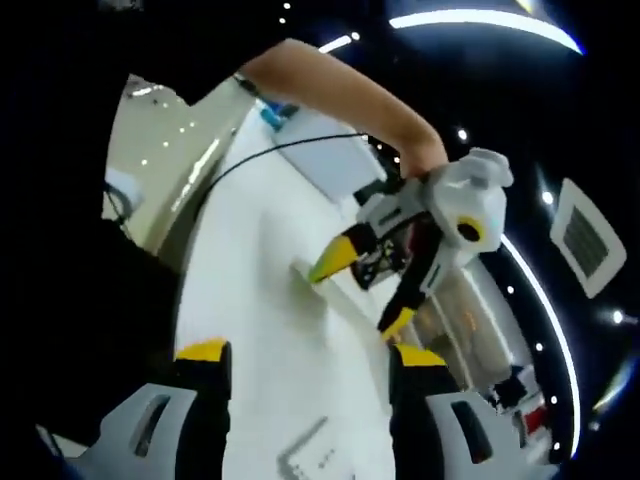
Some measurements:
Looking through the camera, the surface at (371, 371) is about 0.298 meters away.
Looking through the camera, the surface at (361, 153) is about 0.686 meters away.
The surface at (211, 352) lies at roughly 0.086 meters from the camera.
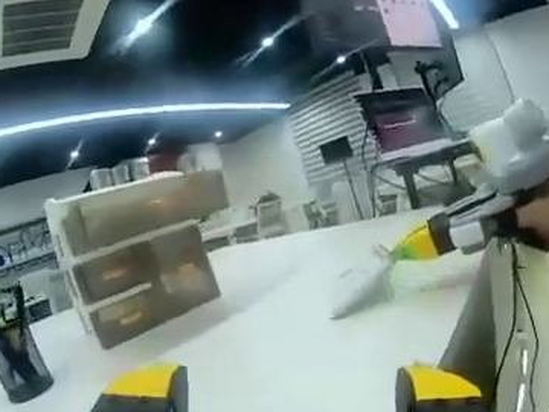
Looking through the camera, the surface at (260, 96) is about 5.365 meters away.
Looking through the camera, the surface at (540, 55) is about 3.025 meters away.
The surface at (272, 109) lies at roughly 5.925 meters from the camera.
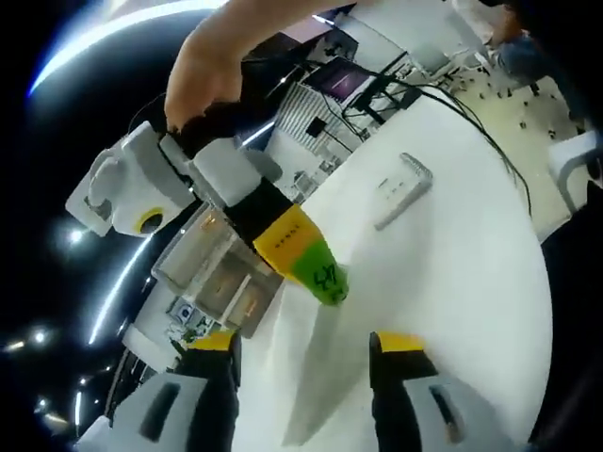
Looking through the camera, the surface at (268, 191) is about 0.092 meters away.
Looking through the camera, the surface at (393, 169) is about 0.248 meters away.
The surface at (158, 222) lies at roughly 0.126 meters from the camera.
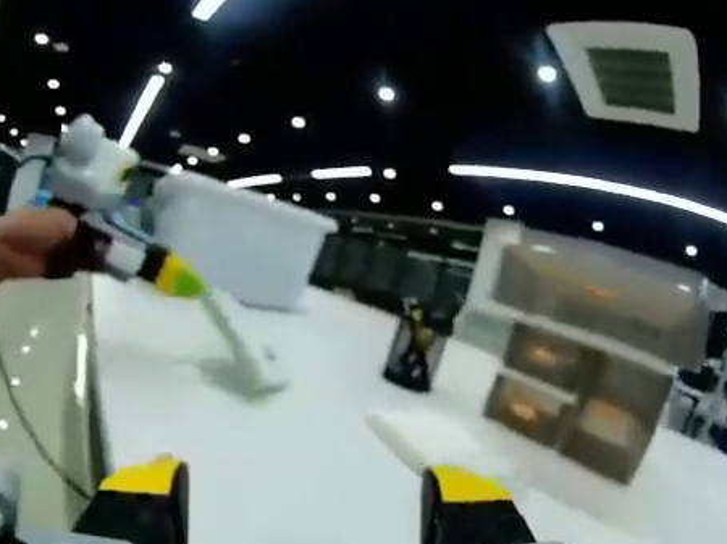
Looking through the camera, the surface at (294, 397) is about 0.320 meters away.
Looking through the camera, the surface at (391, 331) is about 1.001 meters away.
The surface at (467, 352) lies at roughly 0.994 meters from the camera.
